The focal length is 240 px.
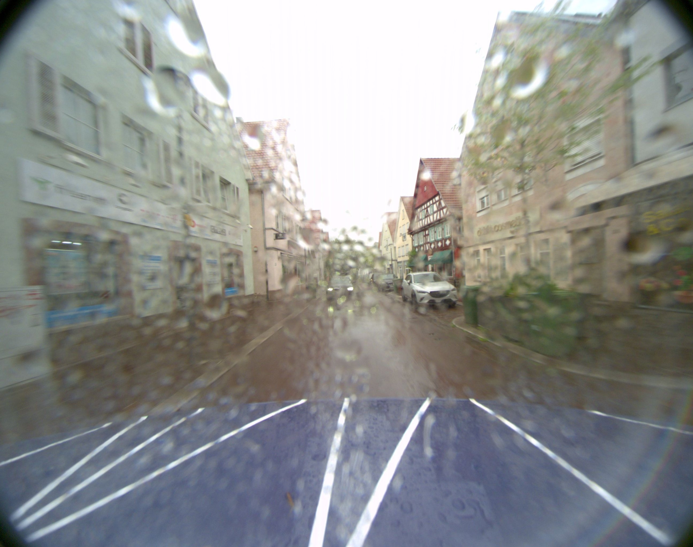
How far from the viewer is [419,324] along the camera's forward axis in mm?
7845

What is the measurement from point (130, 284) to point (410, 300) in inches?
394

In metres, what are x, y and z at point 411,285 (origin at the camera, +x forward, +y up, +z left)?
(11.01, -0.43, -2.90)

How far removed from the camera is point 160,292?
6540 mm

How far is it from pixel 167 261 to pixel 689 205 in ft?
49.3

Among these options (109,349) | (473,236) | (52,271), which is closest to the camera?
(52,271)

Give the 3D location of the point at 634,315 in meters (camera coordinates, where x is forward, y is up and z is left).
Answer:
(6.76, -1.08, -7.95)

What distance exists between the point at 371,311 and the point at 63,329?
9.07m

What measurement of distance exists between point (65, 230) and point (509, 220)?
14831 mm

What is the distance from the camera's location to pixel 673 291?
7044 millimetres

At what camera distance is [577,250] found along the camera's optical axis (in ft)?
28.0

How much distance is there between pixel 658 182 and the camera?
448 cm

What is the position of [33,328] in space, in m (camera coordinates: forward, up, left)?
(3.79, -0.81, 4.90)

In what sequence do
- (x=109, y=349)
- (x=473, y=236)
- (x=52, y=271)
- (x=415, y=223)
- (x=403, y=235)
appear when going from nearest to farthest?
(x=52, y=271)
(x=109, y=349)
(x=473, y=236)
(x=415, y=223)
(x=403, y=235)

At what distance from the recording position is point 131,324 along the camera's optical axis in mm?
5741

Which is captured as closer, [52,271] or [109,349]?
[52,271]

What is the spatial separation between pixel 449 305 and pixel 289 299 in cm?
1181

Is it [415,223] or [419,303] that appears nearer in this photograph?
[419,303]

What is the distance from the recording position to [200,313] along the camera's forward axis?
8.05 meters

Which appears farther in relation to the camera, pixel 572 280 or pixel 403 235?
pixel 403 235

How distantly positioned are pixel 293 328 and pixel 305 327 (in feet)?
1.24

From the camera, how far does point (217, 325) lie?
28.7 feet

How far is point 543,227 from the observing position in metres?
9.71
